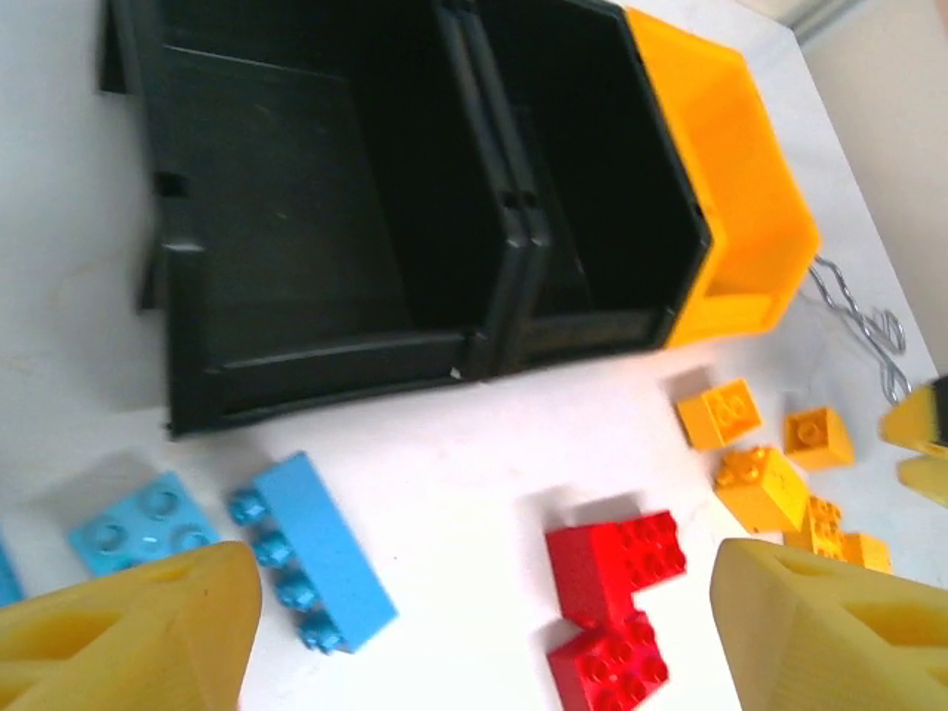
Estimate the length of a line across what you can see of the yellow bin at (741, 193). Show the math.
Actual span ≈ 18.2 cm
Edges: (713, 42), (749, 333)
Span in the image = √((749 − 713)² + (333 − 42)²) = 293 px
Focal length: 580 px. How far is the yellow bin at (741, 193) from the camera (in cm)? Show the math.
Depth = focal length × actual span ÷ span in the image = 580 × 18.2 ÷ 293 = 36.0 cm
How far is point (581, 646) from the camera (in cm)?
24.8
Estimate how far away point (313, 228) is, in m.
0.253
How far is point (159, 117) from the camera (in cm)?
15.1
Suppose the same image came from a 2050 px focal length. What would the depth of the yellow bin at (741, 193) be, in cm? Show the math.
Depth = focal length × actual span ÷ span in the image = 2050 × 18.2 ÷ 293 = 127.3 cm
